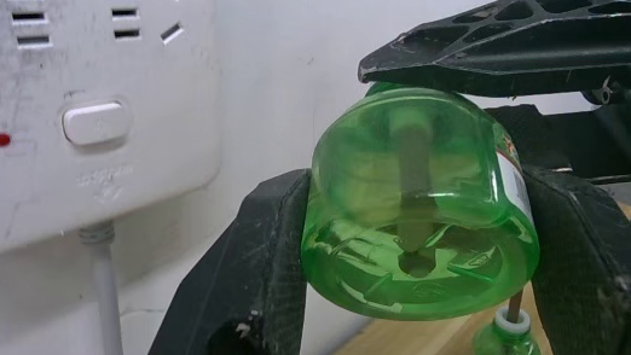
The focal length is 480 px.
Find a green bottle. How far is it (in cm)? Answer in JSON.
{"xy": [421, 234], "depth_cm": 7.9}
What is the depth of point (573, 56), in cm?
9.9
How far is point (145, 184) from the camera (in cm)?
16.3
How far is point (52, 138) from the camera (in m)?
0.136
